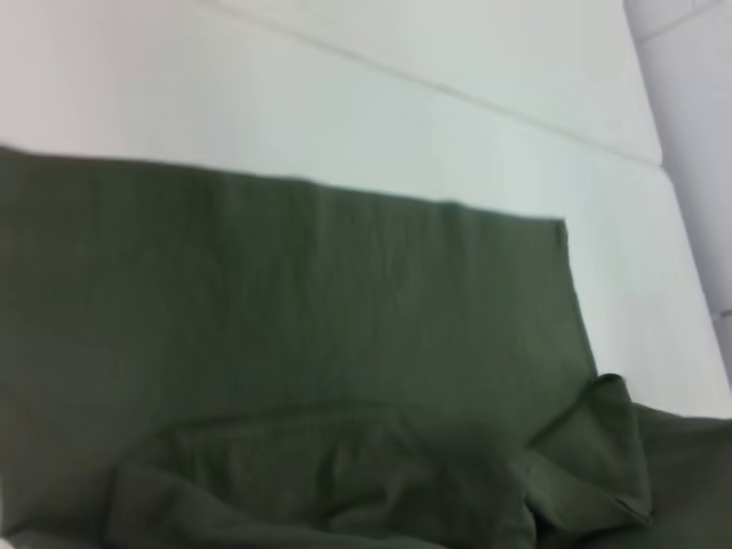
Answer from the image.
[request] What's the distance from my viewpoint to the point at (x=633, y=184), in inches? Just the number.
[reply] 32
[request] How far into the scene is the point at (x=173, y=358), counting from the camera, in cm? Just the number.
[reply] 35
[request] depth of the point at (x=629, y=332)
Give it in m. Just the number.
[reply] 0.71
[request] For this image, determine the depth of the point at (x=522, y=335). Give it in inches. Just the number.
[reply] 22
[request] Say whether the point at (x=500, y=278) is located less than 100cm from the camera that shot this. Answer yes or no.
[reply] yes
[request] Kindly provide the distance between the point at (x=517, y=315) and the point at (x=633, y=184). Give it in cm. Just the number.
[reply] 35
